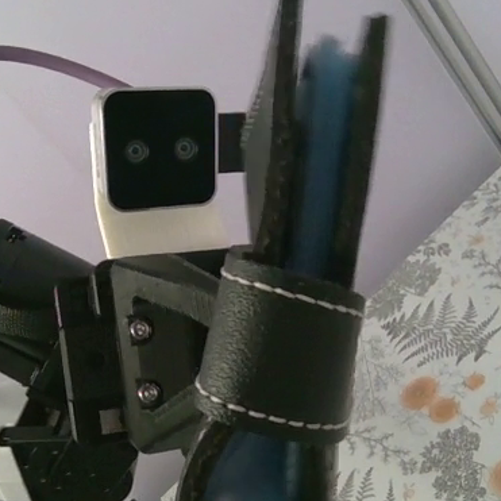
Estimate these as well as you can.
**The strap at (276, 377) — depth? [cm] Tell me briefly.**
From the lens, the strap at (276, 377) is about 7.6 cm away.

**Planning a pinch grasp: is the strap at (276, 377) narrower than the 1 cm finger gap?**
nope

